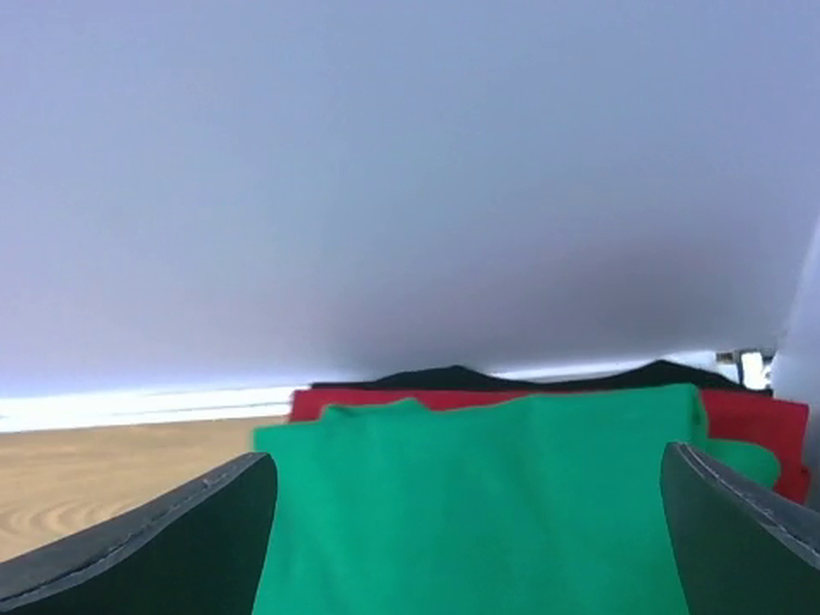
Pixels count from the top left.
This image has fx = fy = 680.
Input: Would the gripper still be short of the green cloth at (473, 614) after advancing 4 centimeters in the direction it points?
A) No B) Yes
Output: A
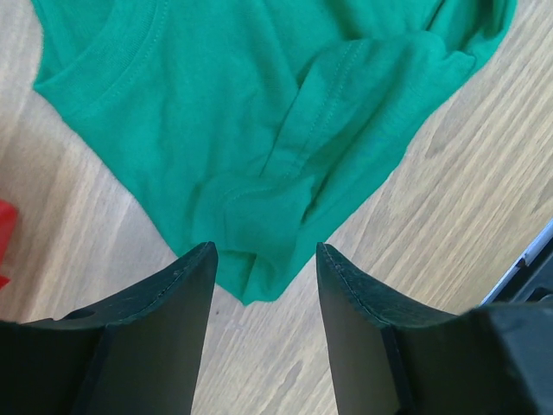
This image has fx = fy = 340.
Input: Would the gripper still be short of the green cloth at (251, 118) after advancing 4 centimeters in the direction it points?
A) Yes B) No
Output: A
